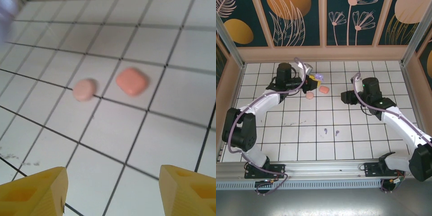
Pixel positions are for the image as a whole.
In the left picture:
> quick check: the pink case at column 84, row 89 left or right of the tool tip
From what I can see, left.
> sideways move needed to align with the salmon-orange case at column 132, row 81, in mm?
Just about 39 millimeters to the right.
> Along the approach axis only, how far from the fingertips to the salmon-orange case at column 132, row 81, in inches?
The salmon-orange case at column 132, row 81 is 9.9 inches ahead.
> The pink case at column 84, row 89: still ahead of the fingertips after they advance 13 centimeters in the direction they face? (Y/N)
Y
